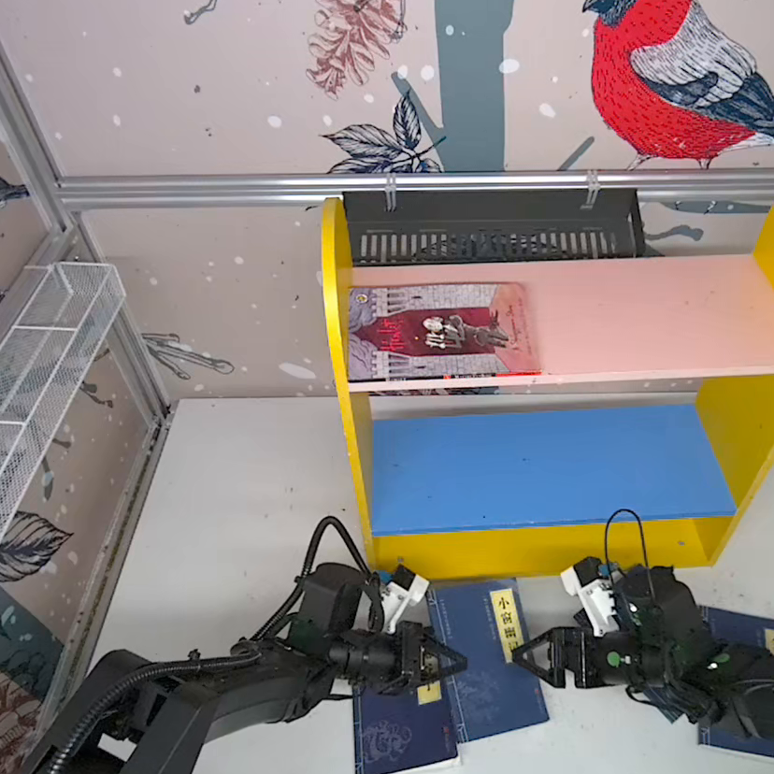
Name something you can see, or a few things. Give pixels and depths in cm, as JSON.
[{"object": "red illustrated book", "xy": [398, 332], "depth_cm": 71.9}, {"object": "white wire mesh basket", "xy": [36, 355], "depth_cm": 85.7}]
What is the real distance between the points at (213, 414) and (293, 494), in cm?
26.7
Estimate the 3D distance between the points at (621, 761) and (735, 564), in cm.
36.1
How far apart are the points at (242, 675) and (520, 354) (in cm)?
40.5
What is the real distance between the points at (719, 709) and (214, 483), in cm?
82.2
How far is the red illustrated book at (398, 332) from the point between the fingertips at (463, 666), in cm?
41.2
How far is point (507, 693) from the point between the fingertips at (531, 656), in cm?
5.4
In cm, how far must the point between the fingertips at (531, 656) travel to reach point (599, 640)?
10.6
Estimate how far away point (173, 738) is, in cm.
45.7
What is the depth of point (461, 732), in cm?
79.3
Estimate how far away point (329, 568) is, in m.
0.77
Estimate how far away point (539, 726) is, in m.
0.84
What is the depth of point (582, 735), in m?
0.85
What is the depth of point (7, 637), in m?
0.87
